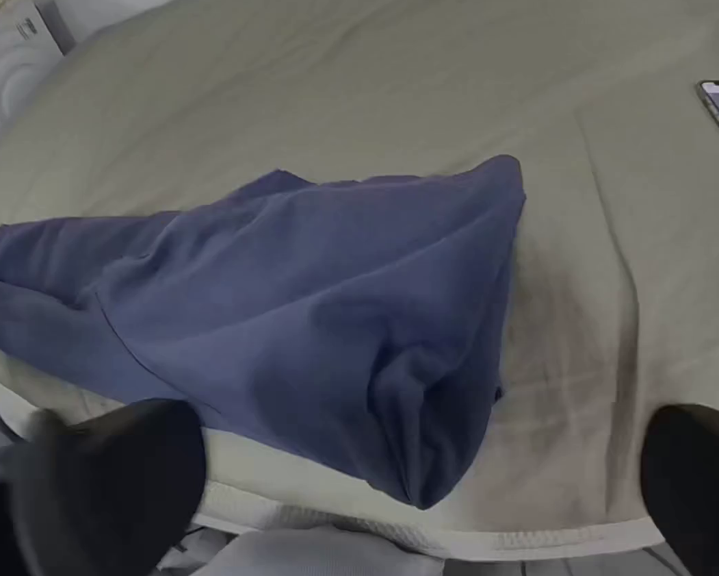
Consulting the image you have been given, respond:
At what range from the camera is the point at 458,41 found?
308 millimetres

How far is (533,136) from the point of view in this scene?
9.02 inches

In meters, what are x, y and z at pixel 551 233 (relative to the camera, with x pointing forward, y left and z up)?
(0.194, -0.105, 0.028)

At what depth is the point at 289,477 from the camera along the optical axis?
0.18 m

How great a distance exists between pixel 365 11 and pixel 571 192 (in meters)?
0.36

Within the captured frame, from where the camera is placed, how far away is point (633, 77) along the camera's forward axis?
0.23m

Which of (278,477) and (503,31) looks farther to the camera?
(503,31)

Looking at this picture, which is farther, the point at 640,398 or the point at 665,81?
the point at 665,81

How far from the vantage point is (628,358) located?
0.500 feet

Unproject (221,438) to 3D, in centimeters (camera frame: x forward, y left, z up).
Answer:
(20.1, 7.7, -8.4)

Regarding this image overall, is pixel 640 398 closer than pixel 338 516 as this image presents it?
Yes

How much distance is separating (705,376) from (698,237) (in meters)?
0.08

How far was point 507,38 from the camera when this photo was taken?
292 millimetres

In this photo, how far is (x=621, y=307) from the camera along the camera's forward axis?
0.16m

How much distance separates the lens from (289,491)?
18.1 centimetres

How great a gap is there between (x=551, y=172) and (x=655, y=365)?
0.13 metres

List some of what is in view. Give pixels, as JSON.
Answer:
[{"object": "blue shirt", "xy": [285, 294]}]

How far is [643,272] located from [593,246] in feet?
0.10
